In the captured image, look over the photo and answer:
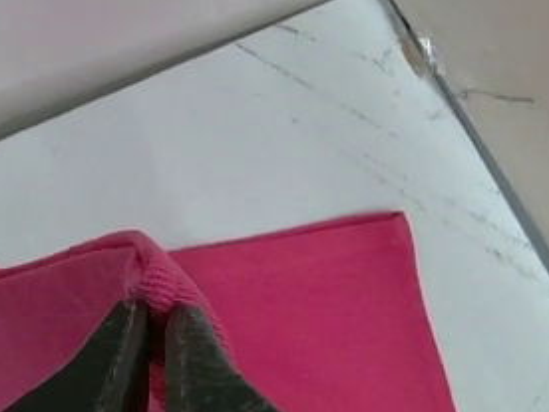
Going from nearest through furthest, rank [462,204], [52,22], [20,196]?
[52,22], [20,196], [462,204]

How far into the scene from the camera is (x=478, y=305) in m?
0.520

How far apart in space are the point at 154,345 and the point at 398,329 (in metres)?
0.364

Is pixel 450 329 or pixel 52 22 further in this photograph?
pixel 450 329

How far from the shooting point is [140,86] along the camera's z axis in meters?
0.453

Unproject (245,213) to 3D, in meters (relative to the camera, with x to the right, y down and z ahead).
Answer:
(-0.018, 0.005, 0.460)

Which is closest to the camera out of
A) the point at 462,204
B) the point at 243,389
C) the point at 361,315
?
the point at 243,389

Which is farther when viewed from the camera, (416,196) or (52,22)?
(416,196)

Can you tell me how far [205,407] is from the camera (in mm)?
90

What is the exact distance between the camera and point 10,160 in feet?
1.326

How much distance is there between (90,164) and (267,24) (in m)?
0.162

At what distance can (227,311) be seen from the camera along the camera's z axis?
1.428ft

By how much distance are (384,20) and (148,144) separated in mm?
205

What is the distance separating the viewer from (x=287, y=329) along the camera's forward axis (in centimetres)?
44.9

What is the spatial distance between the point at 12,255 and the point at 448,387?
0.899ft

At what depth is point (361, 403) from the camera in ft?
1.498

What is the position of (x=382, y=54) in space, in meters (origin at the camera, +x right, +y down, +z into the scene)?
(0.072, -0.102, 0.544)

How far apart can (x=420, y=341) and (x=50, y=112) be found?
26.1cm

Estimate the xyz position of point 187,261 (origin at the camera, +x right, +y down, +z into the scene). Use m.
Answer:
(-0.049, 0.031, 0.431)

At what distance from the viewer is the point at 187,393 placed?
0.095 m

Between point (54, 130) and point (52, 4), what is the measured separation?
0.111 meters

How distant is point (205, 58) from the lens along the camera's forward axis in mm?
478

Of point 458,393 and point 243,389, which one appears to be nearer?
point 243,389
